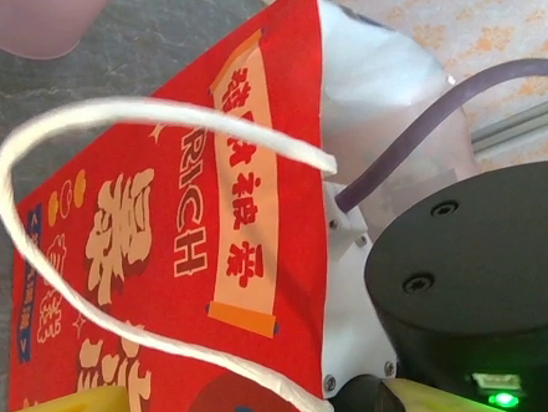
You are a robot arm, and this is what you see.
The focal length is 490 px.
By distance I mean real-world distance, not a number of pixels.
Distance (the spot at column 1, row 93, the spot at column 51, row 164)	6 centimetres
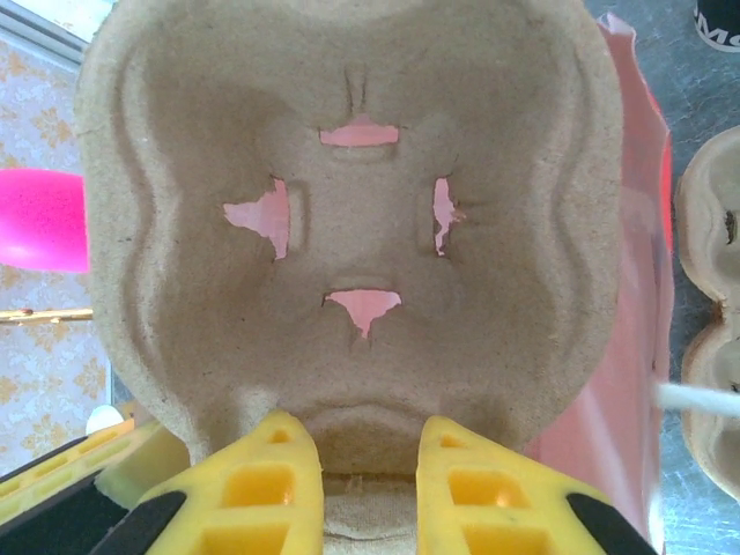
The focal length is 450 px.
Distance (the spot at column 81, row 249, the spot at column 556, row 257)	38 centimetres
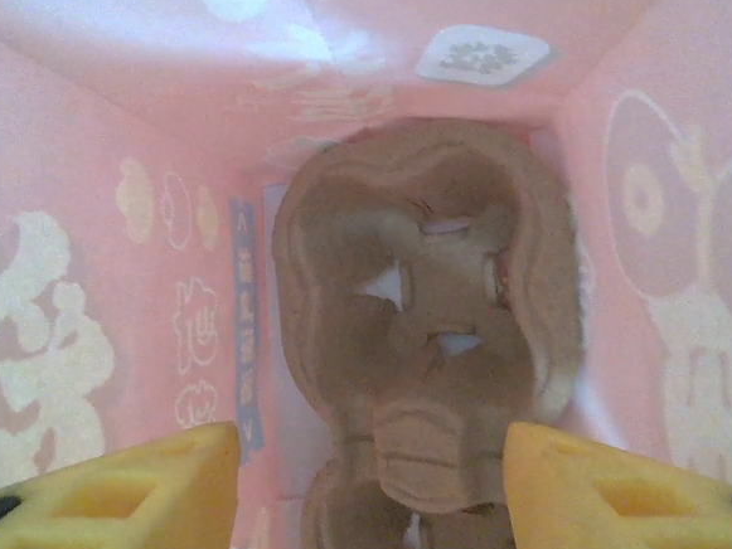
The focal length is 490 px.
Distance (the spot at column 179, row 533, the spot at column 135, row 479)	1 centimetre
